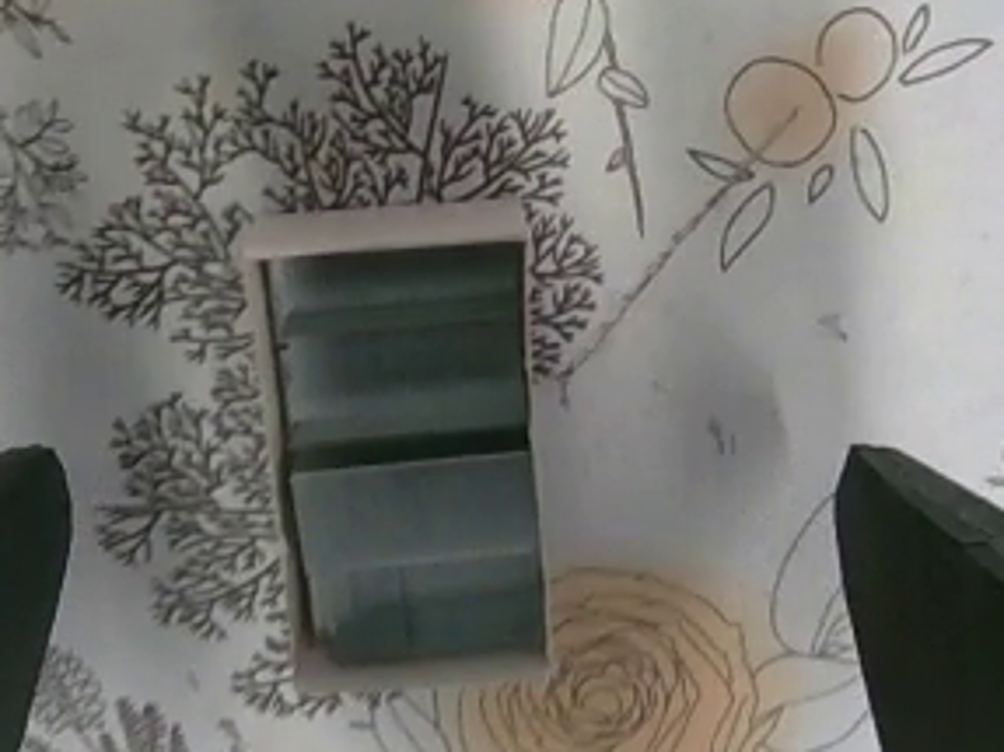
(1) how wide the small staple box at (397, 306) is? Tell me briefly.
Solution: I'd say 29 millimetres.
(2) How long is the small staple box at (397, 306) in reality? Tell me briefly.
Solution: Around 56 millimetres long.
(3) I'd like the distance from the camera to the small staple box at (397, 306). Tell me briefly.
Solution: Estimated at 144 millimetres.
